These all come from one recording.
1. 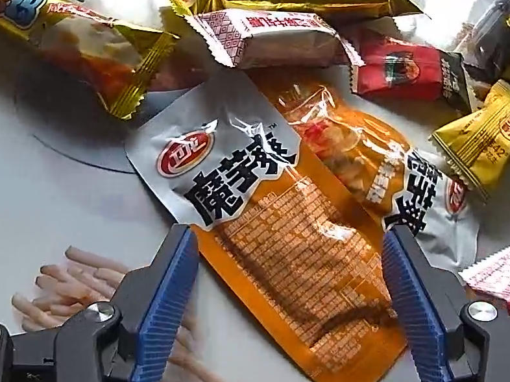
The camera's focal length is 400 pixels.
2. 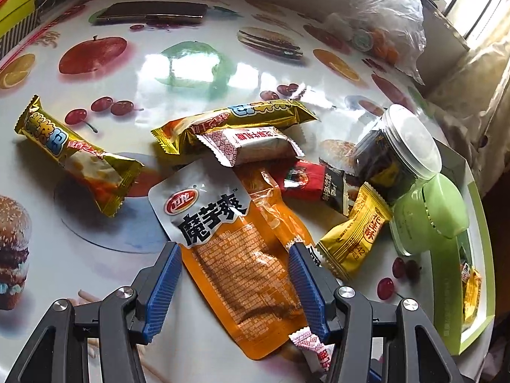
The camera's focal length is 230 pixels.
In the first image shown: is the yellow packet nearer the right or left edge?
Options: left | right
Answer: left
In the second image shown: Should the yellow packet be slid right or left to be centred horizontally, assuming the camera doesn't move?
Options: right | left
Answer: left
